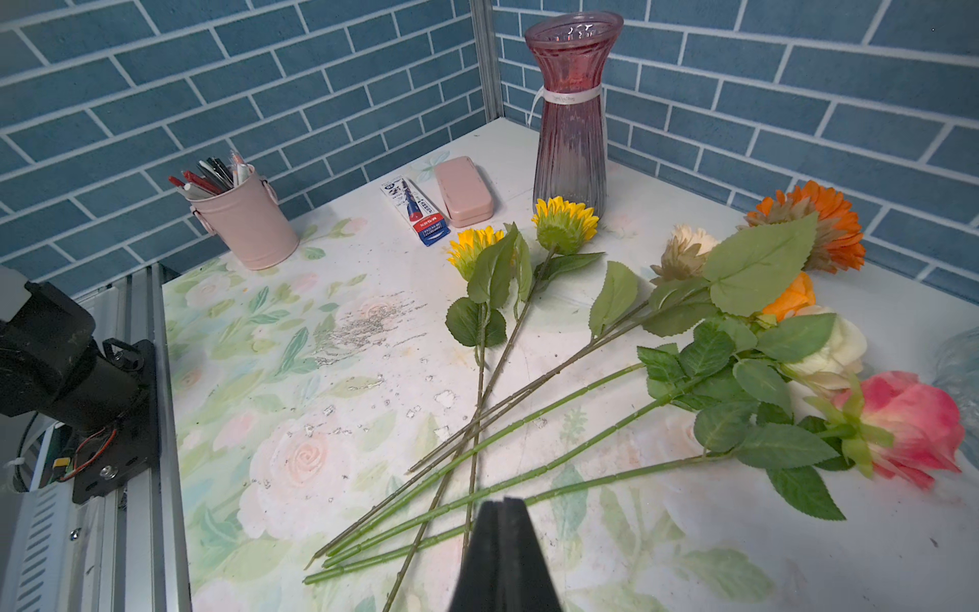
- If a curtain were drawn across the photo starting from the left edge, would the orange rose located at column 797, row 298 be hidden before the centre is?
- No.
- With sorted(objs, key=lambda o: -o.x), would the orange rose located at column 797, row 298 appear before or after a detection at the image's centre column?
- Before.
